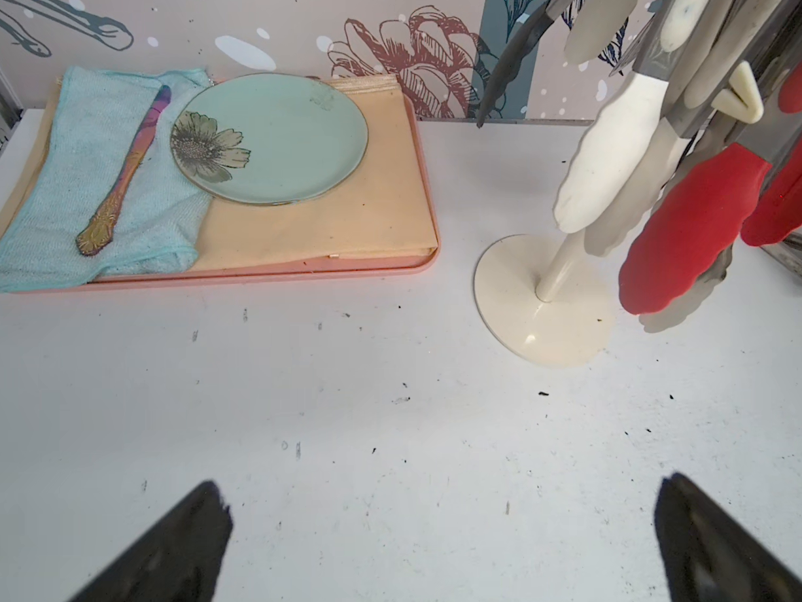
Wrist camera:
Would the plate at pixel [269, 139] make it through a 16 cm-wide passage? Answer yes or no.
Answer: No
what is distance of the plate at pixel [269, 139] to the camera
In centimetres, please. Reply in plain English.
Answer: The camera is 48.2 cm from the plate at pixel [269, 139].
